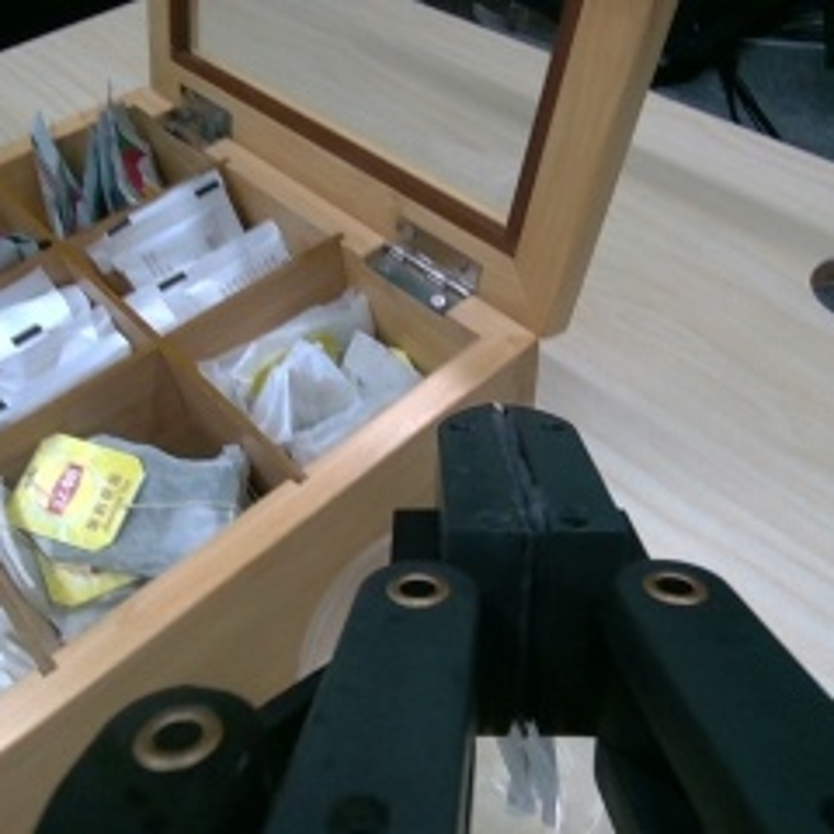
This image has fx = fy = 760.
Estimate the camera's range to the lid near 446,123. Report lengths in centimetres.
43.7
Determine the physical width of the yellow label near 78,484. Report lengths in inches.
1.2
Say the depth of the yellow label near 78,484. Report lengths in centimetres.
20.8
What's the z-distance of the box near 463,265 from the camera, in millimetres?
234
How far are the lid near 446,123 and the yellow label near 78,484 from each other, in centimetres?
31.6
